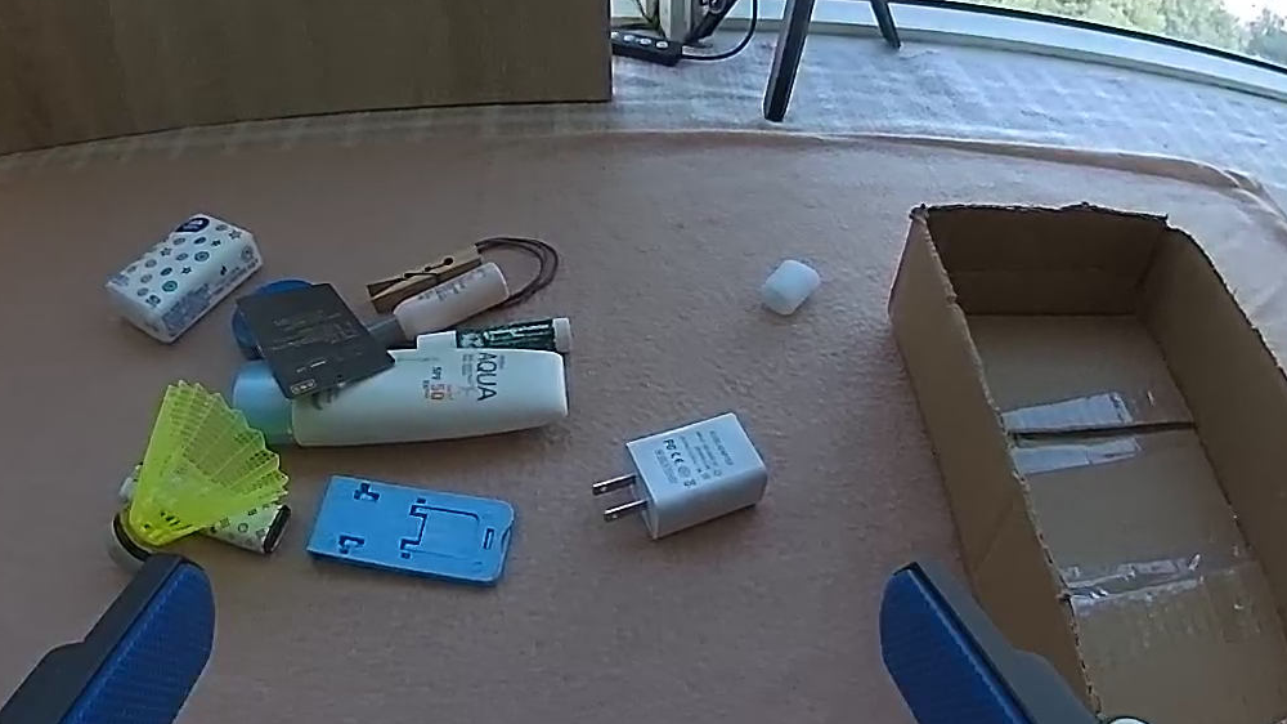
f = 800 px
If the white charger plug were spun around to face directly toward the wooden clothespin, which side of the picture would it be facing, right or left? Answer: Left.
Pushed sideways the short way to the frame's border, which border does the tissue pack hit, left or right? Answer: Left.
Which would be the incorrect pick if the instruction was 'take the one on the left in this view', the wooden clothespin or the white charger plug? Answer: The white charger plug.
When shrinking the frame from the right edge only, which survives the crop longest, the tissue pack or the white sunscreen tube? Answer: The tissue pack.
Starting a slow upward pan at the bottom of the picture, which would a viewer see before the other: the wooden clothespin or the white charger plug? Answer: The white charger plug.
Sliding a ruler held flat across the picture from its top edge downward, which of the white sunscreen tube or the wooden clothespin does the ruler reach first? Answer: The wooden clothespin.
